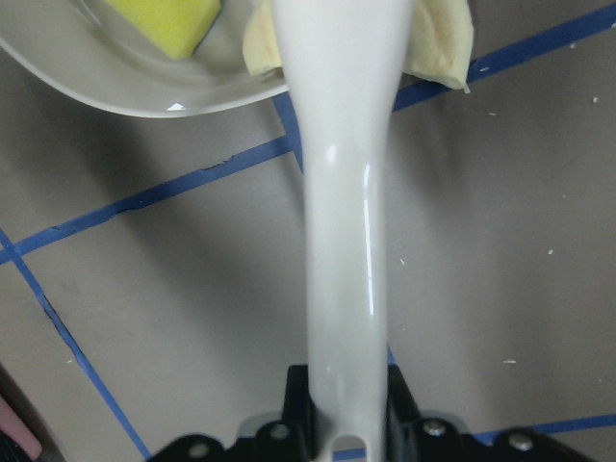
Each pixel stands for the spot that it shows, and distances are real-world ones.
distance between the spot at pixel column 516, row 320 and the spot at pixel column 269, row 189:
6.6 inches
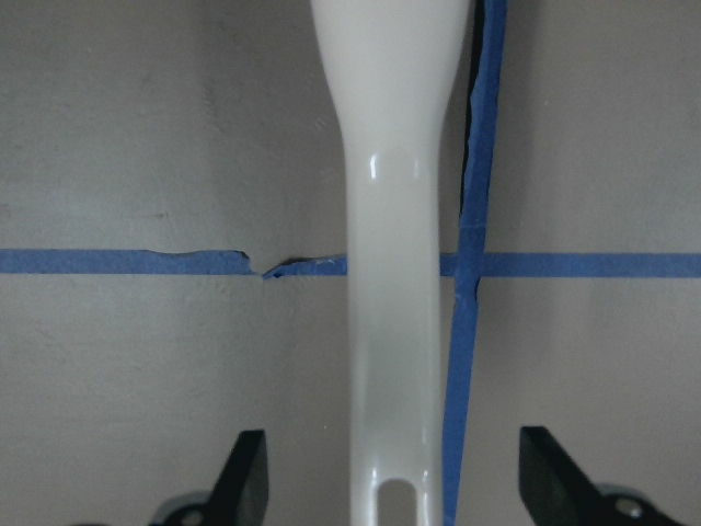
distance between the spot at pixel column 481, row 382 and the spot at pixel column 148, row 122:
6.4 inches
